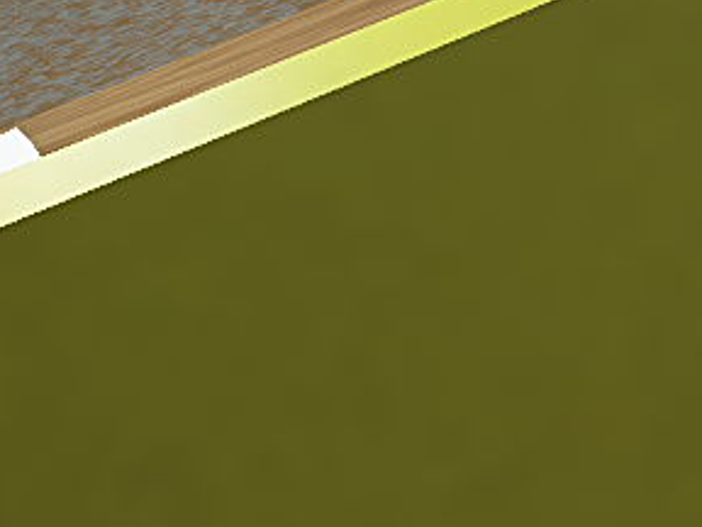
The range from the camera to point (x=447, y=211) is 0.309 m.
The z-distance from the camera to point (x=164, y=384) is 0.303 m.
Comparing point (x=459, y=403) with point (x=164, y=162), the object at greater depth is point (x=459, y=403).
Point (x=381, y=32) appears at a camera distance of 0.303 m.
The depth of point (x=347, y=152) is 0.295 m.
